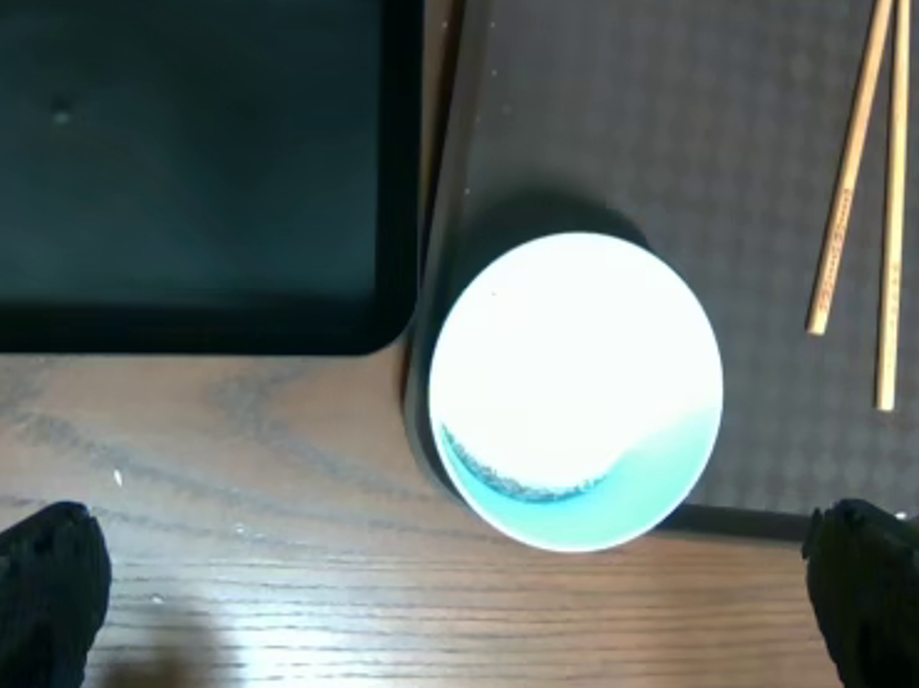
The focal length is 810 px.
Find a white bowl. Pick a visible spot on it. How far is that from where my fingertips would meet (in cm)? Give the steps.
Where the fingertips would meet: at (445, 545), depth: about 9.5 cm
White bowl: at (577, 366), depth: about 34.3 cm
Forward = object depth - fingertip depth = 34.3 - 9.5 = 24.8 cm
Right of the fingertips: about 5.3 cm
Down from the fingertips: about 1.2 cm
Distance = sqrt(forward^2 + right^2 + down^2) = sqrt(24.8^2 + 5.3^2 + 1.2^2) = 25.4 cm
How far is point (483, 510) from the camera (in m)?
0.31
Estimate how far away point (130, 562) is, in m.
0.30
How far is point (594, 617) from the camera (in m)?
0.35
